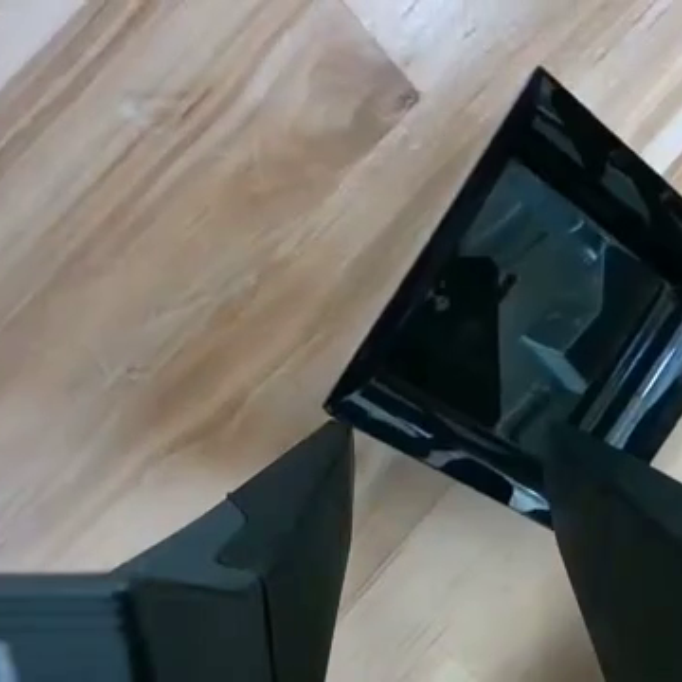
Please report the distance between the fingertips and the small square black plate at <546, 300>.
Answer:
0.032 m
